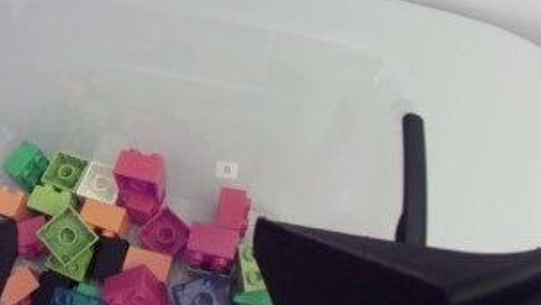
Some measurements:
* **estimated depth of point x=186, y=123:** 254 mm
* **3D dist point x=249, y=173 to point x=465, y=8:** 429 mm
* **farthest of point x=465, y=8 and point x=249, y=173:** point x=465, y=8
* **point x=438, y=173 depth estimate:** 376 mm
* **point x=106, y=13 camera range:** 186 mm
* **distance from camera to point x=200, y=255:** 254 mm
